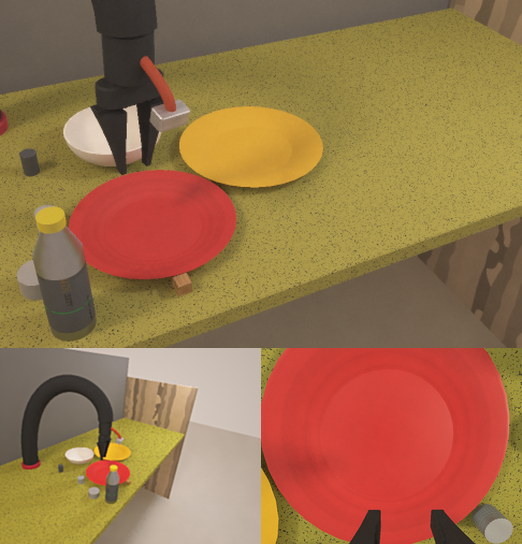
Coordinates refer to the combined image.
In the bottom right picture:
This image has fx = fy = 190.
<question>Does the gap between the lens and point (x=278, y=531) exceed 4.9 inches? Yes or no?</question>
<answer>yes</answer>
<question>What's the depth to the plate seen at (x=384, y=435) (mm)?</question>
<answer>196 millimetres</answer>
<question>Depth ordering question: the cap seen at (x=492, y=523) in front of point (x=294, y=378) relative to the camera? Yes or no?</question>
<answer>no</answer>
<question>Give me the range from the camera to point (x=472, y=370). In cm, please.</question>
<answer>17.5 centimetres</answer>
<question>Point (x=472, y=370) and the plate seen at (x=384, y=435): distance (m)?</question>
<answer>0.105 metres</answer>
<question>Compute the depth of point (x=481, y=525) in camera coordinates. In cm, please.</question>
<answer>20.9 centimetres</answer>
